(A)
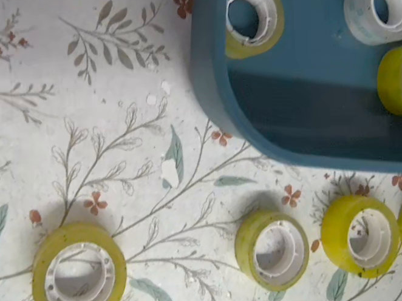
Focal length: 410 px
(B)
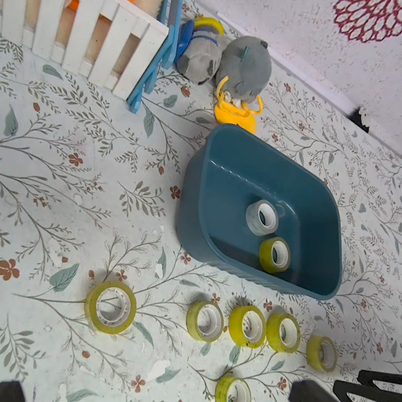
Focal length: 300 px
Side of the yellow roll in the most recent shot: left.
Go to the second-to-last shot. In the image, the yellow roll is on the right.
